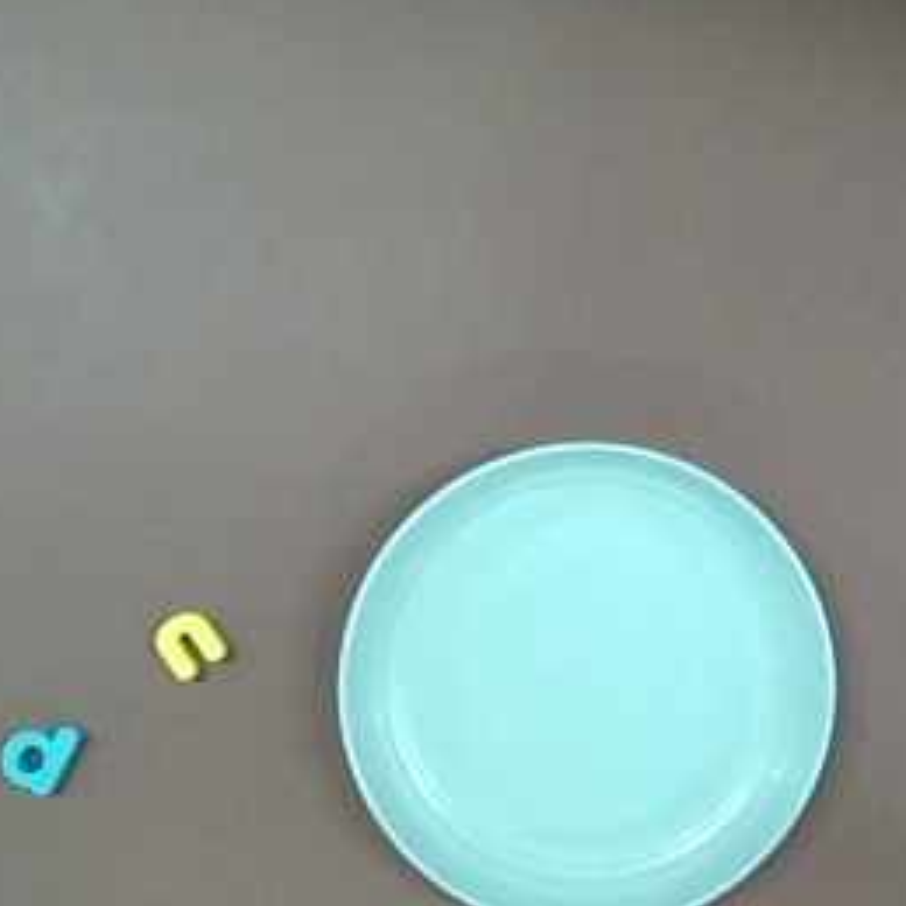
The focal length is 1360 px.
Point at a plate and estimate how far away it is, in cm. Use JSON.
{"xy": [589, 645], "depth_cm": 56.1}
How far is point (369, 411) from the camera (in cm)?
55.1
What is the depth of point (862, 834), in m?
0.580
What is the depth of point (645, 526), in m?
0.555
